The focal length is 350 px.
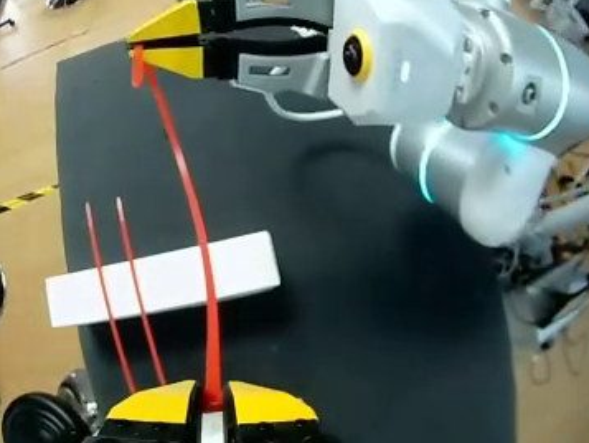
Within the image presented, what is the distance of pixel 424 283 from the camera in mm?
520

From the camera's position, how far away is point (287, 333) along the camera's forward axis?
0.47 m

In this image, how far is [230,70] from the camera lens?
0.20 m

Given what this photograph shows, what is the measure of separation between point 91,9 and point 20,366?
194.2 centimetres

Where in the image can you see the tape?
(195,214)

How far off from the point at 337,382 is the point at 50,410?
785mm

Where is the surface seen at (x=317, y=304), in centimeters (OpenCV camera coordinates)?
(3.5, 11.7, 48.9)

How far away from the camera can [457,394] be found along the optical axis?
1.589 ft

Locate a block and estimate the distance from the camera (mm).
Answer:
[162, 280], 363 mm

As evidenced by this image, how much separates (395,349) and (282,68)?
431 millimetres

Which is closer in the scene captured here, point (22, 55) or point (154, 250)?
point (154, 250)

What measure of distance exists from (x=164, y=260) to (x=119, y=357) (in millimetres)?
188

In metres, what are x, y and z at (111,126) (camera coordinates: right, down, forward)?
(-0.300, -0.165, 0.513)

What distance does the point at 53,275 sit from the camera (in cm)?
114.9

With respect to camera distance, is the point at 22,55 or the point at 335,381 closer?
the point at 335,381

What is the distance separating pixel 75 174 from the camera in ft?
1.59

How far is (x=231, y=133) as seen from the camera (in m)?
0.54

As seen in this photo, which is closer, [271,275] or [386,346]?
[271,275]

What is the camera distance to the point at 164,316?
0.45 m
